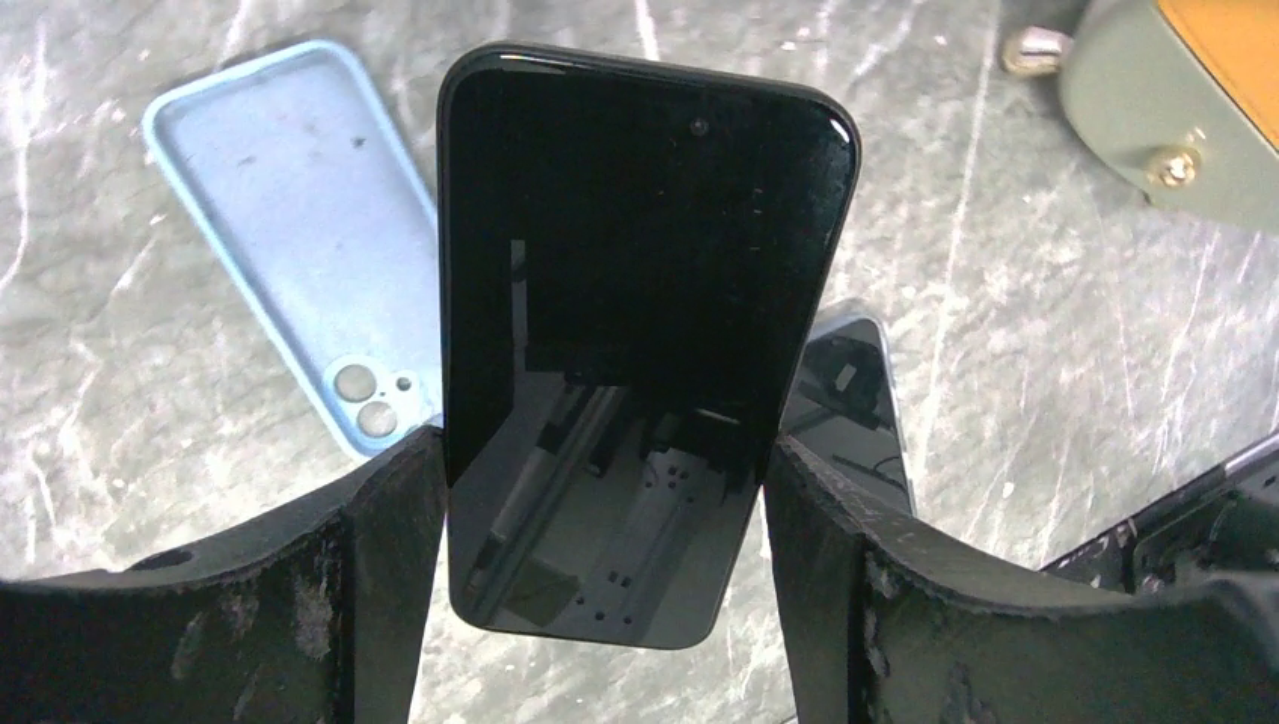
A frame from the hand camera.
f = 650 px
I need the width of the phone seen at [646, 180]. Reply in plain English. The phone seen at [646, 180] is approximately 7 cm in width.
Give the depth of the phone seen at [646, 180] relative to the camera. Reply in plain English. The distance from the camera to the phone seen at [646, 180] is 11 cm.
